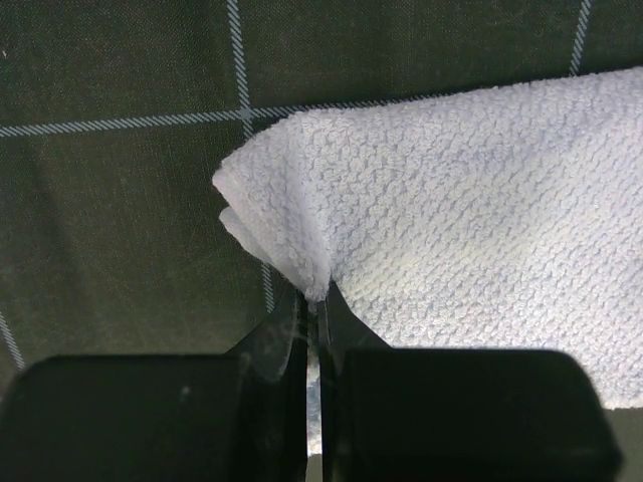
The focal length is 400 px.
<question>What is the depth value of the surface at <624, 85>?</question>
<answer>12.2 centimetres</answer>
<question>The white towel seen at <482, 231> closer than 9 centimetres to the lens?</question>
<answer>no</answer>
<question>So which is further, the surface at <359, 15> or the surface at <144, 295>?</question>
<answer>the surface at <144, 295></answer>
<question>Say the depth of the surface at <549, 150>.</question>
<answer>12.5 centimetres</answer>
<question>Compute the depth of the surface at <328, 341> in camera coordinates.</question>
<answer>8.8 centimetres</answer>
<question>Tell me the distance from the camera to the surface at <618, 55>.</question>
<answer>12.8 centimetres</answer>
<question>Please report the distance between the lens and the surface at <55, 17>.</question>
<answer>11.3 centimetres</answer>
